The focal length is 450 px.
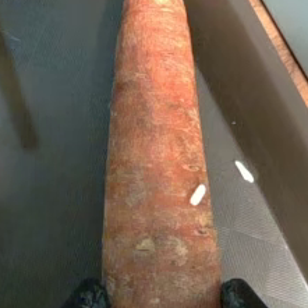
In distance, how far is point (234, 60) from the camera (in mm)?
113

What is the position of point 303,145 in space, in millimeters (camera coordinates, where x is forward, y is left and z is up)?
(109, -36, 2)

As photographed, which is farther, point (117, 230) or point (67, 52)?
point (67, 52)

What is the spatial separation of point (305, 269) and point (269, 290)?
1.1 centimetres

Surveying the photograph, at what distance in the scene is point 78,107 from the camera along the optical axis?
0.374 feet

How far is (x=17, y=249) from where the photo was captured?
105mm

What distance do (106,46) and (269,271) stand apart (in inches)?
2.79

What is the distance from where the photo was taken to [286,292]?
113mm

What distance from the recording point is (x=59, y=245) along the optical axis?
0.350 feet

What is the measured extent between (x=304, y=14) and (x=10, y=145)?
82 millimetres

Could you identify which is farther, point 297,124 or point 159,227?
point 297,124

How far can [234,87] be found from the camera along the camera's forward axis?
0.377 ft

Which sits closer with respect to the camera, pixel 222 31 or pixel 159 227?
pixel 159 227

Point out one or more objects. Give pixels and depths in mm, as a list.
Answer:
- tray (294,158): 110 mm

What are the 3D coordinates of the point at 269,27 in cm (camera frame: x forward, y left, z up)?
(13.0, -3.3, 3.7)

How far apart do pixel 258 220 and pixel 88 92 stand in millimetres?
54

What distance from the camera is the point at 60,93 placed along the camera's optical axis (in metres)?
0.114

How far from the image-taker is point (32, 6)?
0.385ft
